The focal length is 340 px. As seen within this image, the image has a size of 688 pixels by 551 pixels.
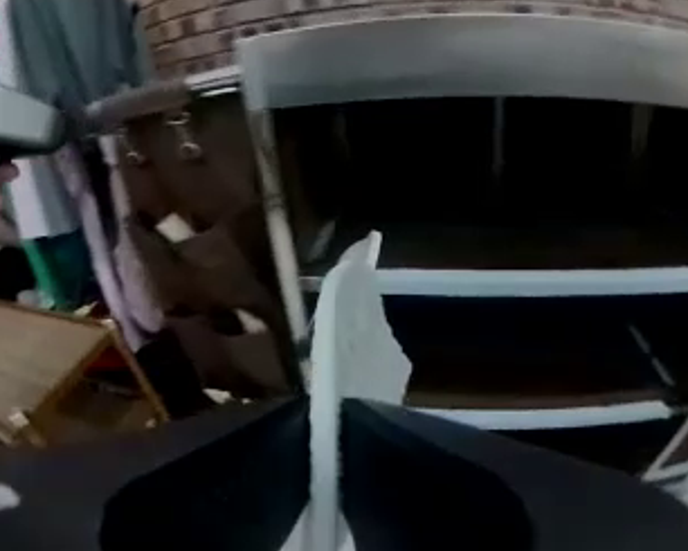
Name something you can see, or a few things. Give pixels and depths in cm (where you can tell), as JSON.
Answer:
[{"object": "dark metal shelf", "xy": [516, 282], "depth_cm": 42.8}, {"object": "slipper", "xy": [347, 338]}]

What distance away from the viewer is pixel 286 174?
15.28 inches

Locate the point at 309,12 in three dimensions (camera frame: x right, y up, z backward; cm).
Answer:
(-8.2, 62.5, -66.6)

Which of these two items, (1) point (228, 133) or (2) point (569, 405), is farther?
(2) point (569, 405)

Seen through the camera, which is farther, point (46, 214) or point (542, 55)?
point (46, 214)

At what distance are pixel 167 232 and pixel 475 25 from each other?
0.42m

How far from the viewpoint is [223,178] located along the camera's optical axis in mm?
415

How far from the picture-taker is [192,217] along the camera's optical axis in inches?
17.88

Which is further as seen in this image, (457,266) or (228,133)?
(457,266)

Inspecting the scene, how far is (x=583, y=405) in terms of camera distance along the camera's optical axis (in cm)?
55.4

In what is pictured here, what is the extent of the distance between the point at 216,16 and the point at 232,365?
844 mm

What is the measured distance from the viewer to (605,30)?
0.23 meters

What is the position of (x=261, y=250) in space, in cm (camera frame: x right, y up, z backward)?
(-11.5, 3.4, -46.6)

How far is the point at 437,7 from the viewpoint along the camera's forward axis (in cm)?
61.8

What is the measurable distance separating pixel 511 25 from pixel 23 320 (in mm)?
1052

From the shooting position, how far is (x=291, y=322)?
484mm

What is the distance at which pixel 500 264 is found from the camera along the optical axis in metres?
0.45

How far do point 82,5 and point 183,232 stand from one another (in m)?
0.65
